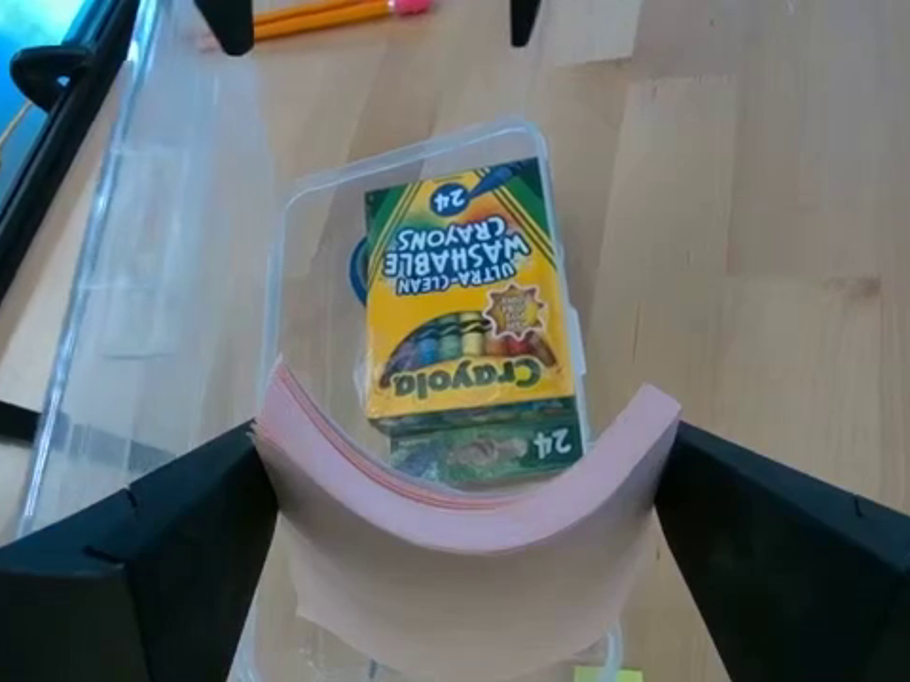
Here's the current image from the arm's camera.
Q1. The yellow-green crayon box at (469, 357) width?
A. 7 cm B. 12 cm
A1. A

